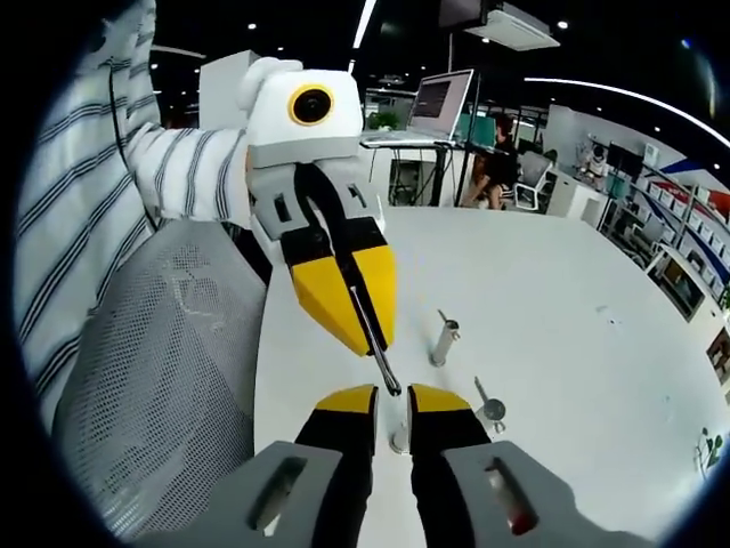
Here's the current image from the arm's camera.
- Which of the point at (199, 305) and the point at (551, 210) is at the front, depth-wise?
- The point at (199, 305), it seems.
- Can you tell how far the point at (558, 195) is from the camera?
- It's roughly 252.3 cm from the lens.
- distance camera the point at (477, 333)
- I'd say 29.0 cm.
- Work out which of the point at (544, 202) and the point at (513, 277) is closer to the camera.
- The closer one is the point at (513, 277).
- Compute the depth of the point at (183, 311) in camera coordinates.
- About 19.1 cm.
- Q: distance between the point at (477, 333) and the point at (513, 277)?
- Around 17.2 cm.
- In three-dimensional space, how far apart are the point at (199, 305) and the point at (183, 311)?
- About 2.5 cm apart.
